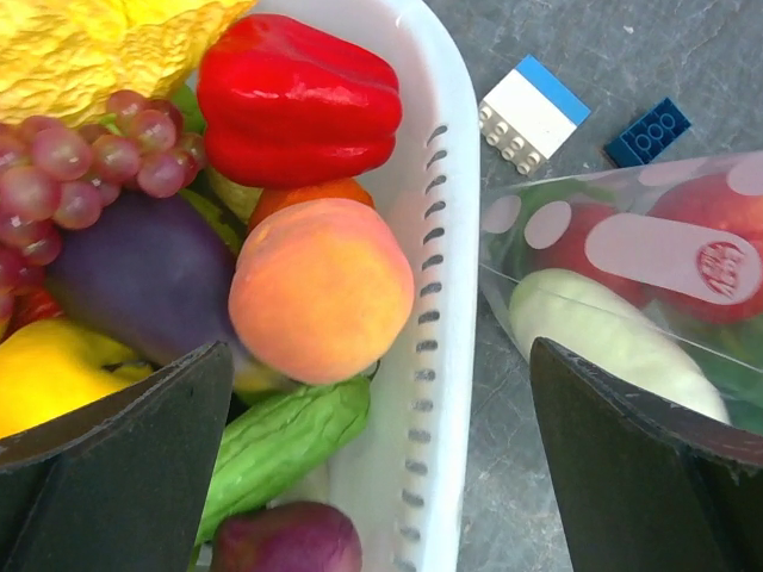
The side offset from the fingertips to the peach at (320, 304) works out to 0.022 m to the left.
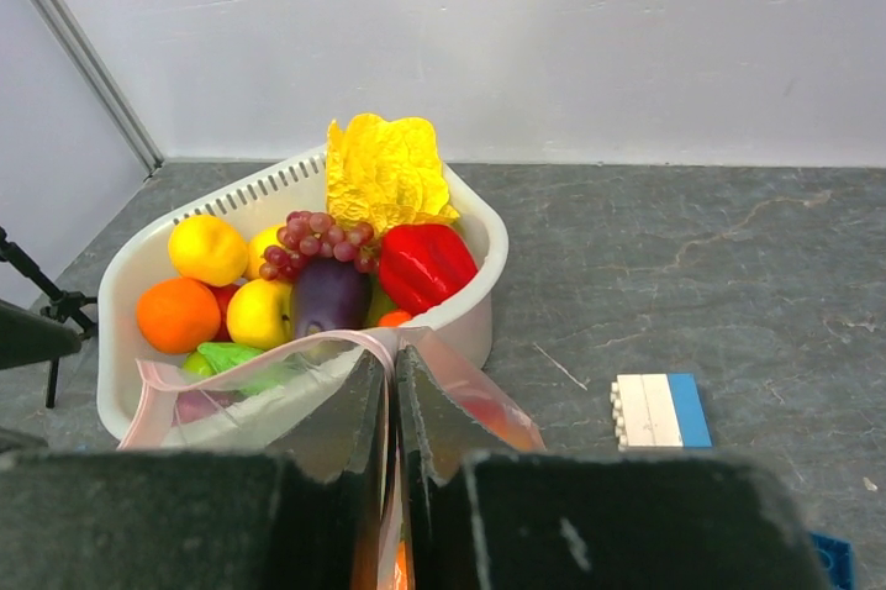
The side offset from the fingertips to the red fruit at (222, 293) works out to 0.170 m to the left.
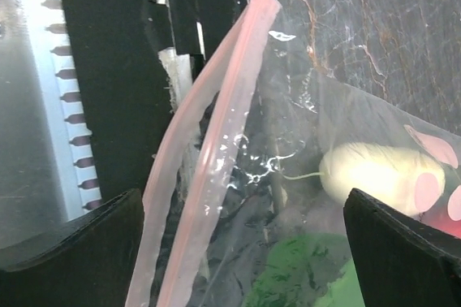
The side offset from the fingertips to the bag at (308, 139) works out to 0.047 m to the right.
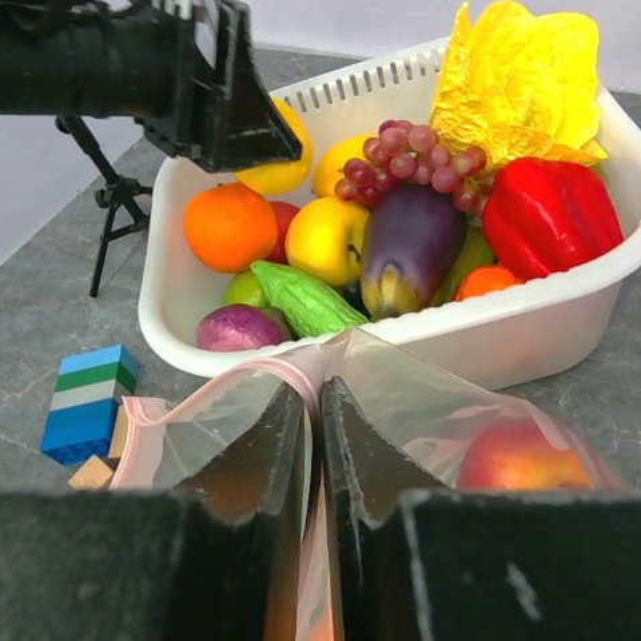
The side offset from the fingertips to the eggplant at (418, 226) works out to 0.070 m to the right.
